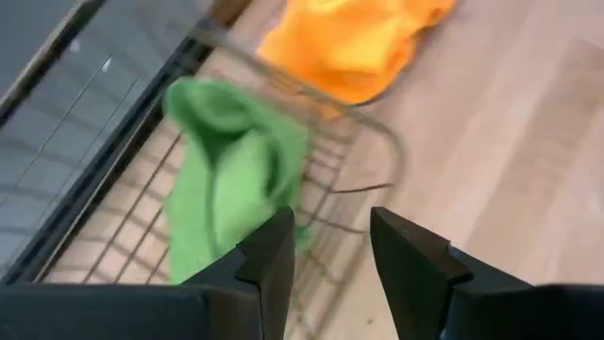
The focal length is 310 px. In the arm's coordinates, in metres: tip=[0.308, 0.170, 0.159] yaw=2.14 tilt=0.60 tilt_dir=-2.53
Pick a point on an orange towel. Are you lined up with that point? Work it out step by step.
Orange towel: at (341, 42)
Going straight down, the gripper lands at: (321, 242)
Offset right in the image ≈ 0.013 m
Offset up in the image ≈ 0.133 m
Image right, in the arm's axes = (cos(yaw), sin(yaw)) = (cos(2.14), sin(2.14)) = (-0.539, 0.842)
Image up, in the arm's axes = (-sin(yaw), cos(yaw)) = (-0.842, -0.539)
Move = offset right × image right + offset up × image up = 0.013 × (-0.539, 0.842) + 0.133 × (-0.842, -0.539) = (-0.119, -0.061) m
New position = tip + move = (0.308, 0.170) + (-0.119, -0.061) = (0.189, 0.109) m
Length of the move = √((-0.119)² + (-0.061)²) = 0.134 m
Lined up (within 0.02 m)? 0.134 ≥ 0.02, so no
